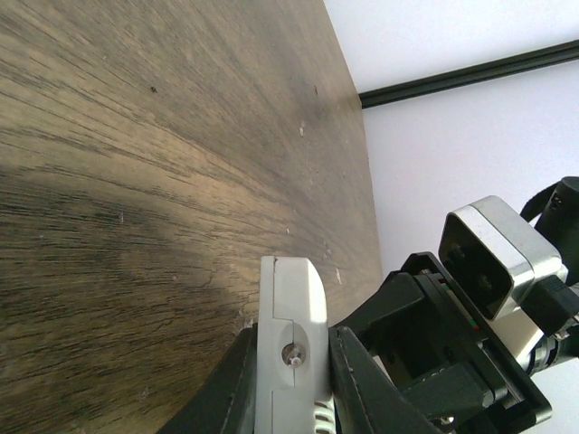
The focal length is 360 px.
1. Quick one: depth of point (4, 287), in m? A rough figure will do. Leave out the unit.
0.07
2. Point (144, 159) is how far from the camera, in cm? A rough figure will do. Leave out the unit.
11
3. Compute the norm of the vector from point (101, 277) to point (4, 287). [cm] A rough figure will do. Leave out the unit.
2
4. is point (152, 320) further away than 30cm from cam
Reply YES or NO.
NO.
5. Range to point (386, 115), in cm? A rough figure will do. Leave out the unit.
85
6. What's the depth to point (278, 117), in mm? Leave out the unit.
248
